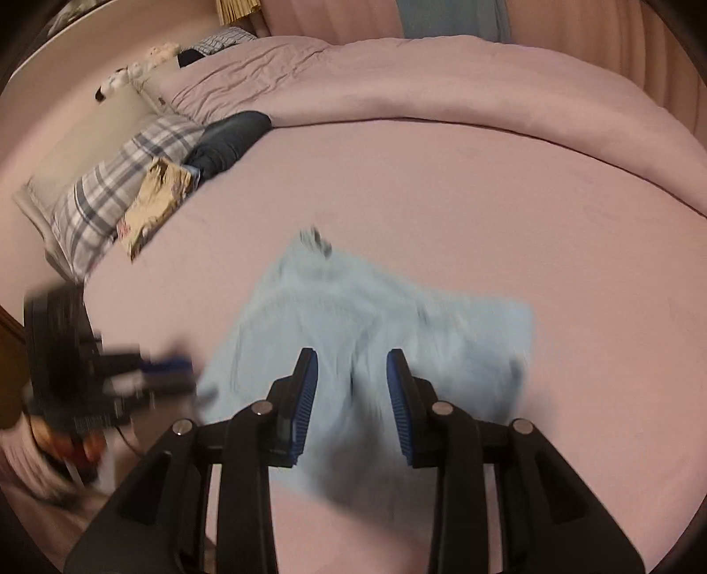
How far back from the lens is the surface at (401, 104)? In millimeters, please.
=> 406
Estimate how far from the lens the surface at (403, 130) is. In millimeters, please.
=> 412
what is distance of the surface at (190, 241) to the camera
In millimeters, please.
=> 378
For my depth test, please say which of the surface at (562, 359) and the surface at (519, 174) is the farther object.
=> surface at (519, 174)
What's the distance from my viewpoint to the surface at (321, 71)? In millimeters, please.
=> 695
